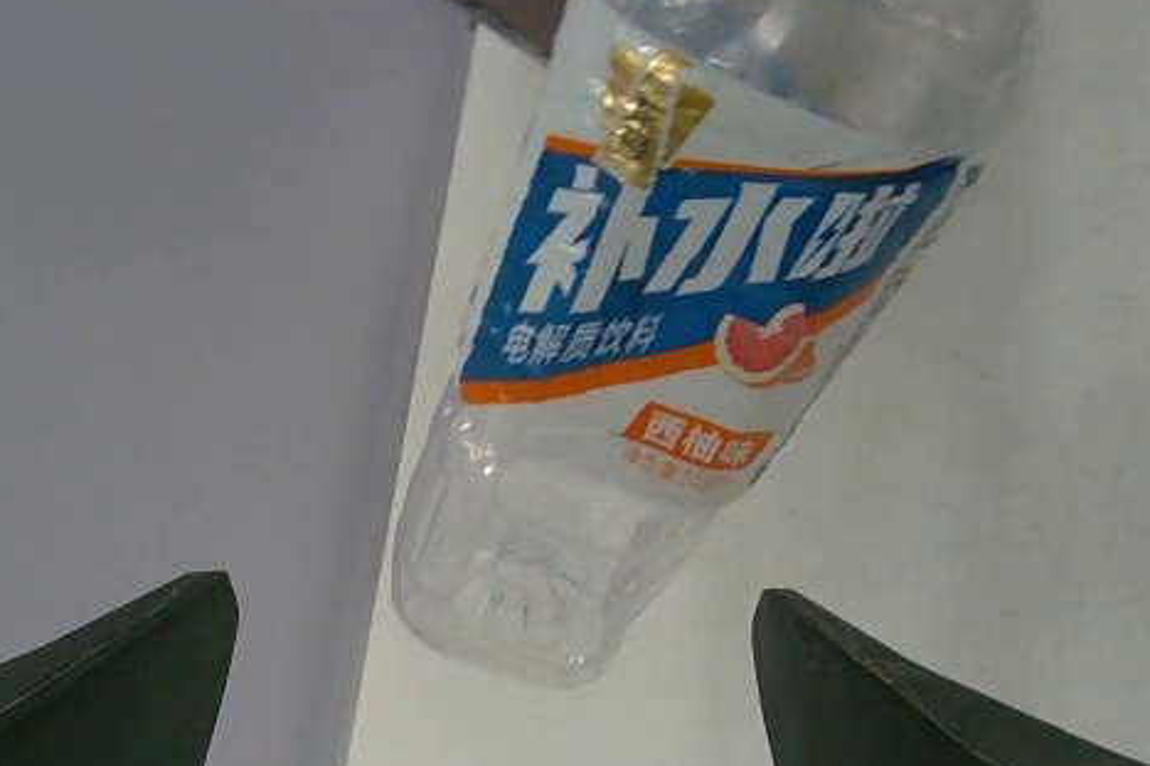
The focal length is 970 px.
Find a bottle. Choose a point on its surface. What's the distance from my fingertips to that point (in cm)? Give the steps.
Where the fingertips would meet: at (489, 605), depth ~ 14.9 cm
Bottle: at (786, 70), depth ~ 11.6 cm
Ahead = object depth - fingertip depth = 11.6 - 14.9 = -3.3 cm
Right of the fingertips ~ 3.7 cm
Down from the fingertips ~ -6.8 cm
Distance = sqrt(ahead**2 + right**2 + down**2) = sqrt((-3.3)**2 + 3.7**2 + (-6.8)**2) = 8.4 cm
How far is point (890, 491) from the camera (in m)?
0.426
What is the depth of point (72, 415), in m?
0.570
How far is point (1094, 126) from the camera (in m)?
0.402
